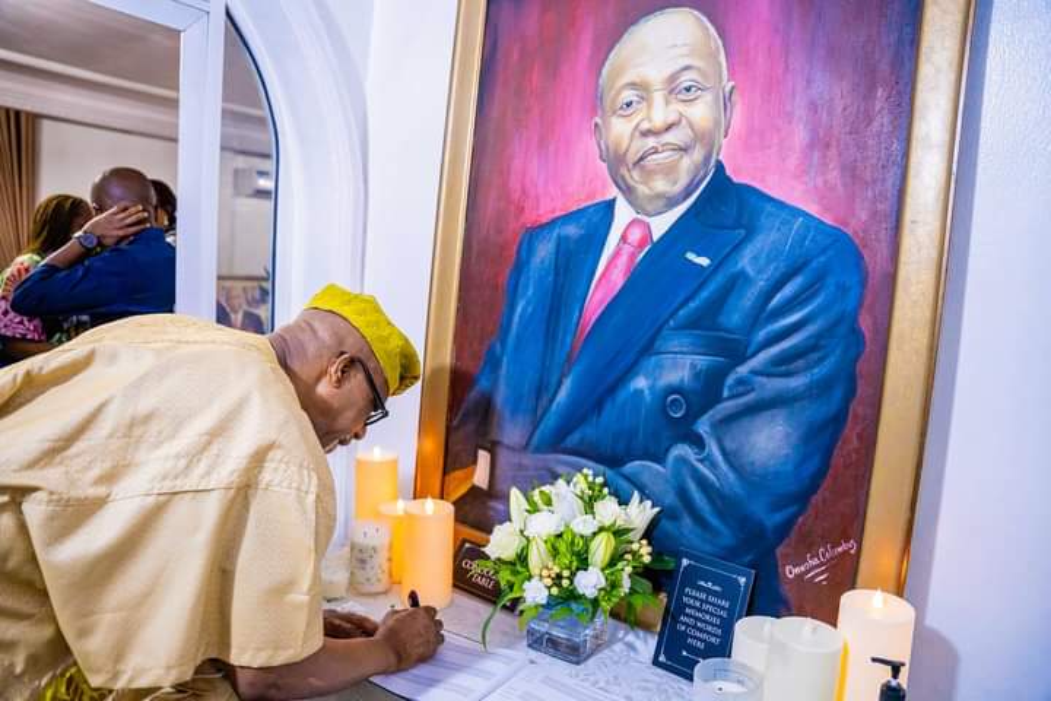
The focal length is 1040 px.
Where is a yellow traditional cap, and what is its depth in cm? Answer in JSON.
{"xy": [374, 333], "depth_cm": 180.1}
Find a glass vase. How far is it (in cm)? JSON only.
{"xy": [567, 633], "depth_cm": 180.8}
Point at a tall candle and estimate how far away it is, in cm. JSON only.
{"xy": [428, 551], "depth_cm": 198.4}
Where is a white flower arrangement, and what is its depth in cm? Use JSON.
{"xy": [574, 551], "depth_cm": 175.5}
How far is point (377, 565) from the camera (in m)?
2.05
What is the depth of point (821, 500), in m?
1.66
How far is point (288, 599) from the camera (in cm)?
143.3
